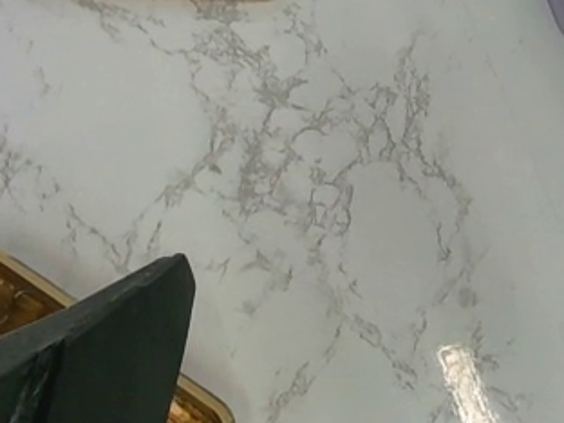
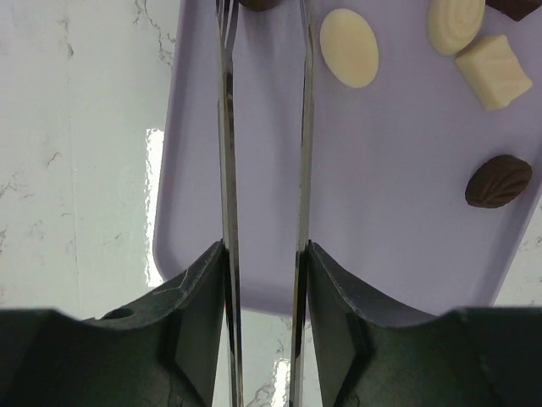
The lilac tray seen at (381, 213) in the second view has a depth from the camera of 209mm.
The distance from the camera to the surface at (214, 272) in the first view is 436mm.
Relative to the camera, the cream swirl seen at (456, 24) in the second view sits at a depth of 172mm.
